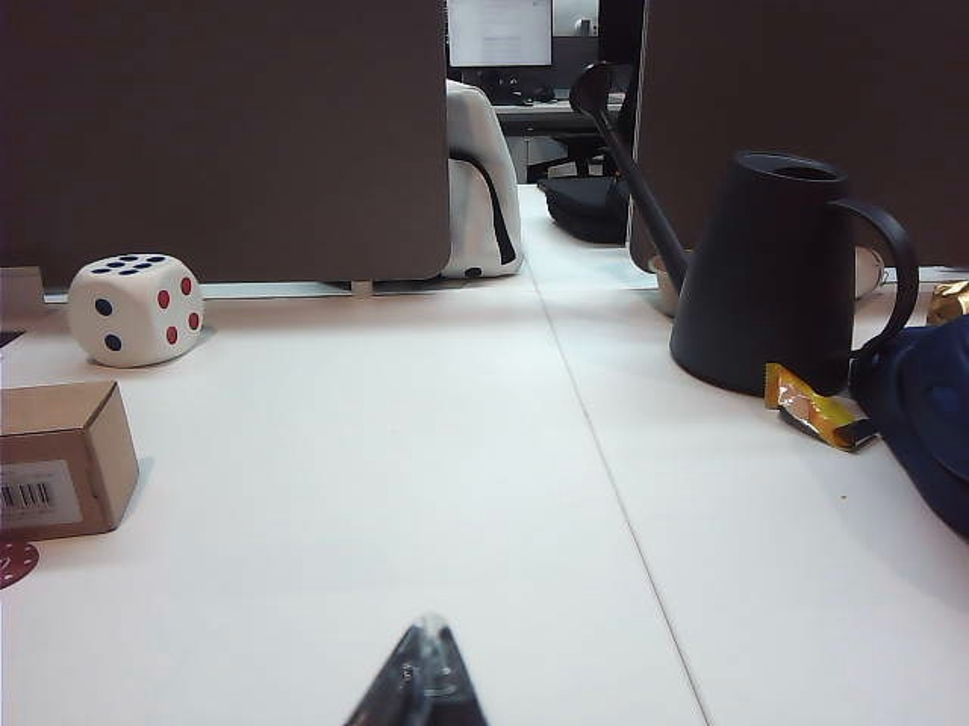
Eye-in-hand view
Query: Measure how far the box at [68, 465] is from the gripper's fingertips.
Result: Roughly 0.354m.
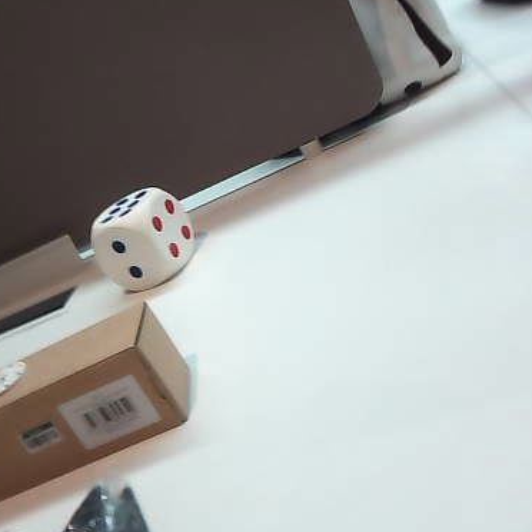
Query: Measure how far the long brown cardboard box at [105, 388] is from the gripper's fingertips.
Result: Roughly 0.345m.
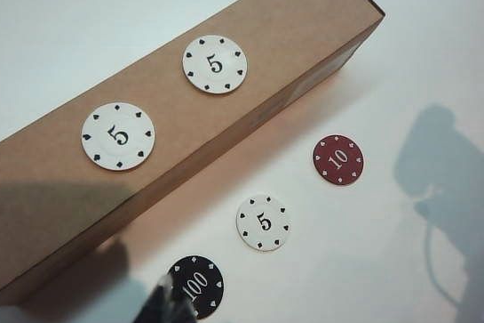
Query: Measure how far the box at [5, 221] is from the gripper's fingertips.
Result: Roughly 0.136m.
